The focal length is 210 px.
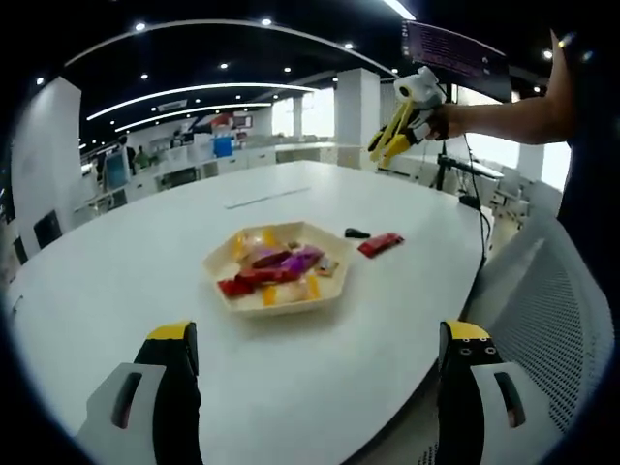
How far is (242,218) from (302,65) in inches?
198.12

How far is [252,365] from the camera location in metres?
0.17

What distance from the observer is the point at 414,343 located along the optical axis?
7.21 inches

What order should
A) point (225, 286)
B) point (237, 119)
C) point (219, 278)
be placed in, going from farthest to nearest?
point (237, 119) > point (219, 278) > point (225, 286)

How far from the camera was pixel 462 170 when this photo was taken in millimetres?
716

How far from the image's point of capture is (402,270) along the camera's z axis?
11.77 inches

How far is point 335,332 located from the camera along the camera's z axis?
0.675 feet

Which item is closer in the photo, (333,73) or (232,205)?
(232,205)

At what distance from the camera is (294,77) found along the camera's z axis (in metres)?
4.28

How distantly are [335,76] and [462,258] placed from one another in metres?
5.51

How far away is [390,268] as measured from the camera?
30.5cm

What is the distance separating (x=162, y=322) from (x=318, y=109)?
6124 millimetres

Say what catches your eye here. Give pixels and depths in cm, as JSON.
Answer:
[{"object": "table", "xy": [145, 262], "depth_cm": 30.6}, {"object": "red packet", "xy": [380, 244], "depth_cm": 34.6}]

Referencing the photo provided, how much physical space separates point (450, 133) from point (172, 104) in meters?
6.65

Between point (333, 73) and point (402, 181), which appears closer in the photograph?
point (402, 181)

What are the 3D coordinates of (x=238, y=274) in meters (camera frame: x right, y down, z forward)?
(-0.100, 0.049, 0.246)

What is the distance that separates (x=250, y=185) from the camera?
0.77 metres

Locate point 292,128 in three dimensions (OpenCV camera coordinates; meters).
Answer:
(-0.745, -3.222, 5.487)
